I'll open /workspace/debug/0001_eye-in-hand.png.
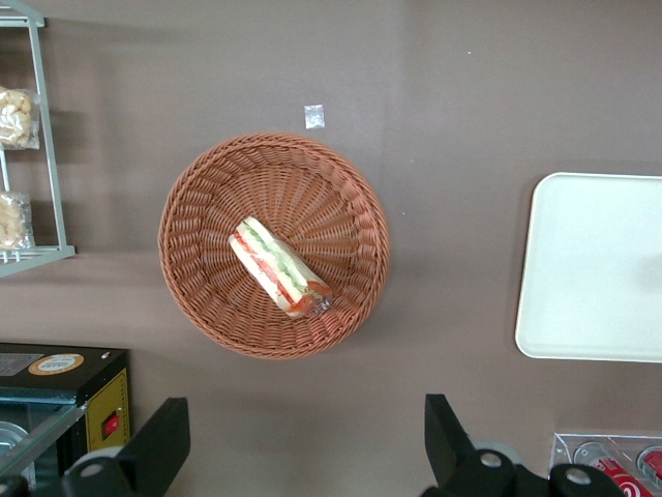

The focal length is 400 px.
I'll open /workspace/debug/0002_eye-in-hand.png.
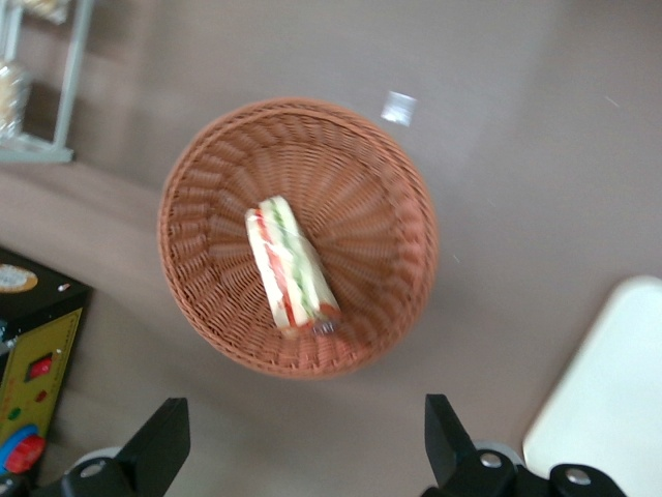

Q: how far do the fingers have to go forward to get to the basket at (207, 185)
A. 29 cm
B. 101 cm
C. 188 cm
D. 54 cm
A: A
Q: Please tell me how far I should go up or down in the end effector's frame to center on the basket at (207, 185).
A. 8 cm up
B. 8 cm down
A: A
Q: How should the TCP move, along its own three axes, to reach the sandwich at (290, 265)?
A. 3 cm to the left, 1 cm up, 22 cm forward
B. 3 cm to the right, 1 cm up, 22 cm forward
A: A
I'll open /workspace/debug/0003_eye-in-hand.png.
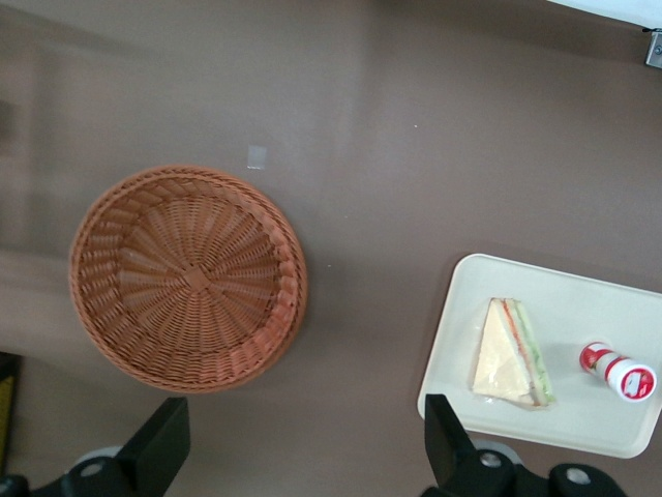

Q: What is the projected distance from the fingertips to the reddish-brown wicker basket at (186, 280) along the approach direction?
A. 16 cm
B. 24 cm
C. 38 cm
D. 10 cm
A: C
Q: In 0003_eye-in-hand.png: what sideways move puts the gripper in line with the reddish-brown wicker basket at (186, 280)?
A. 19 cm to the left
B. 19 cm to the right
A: A
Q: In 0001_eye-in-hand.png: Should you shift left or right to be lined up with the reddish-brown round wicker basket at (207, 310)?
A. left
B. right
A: A
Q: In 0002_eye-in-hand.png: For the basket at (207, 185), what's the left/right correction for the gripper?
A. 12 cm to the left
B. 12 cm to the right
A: A
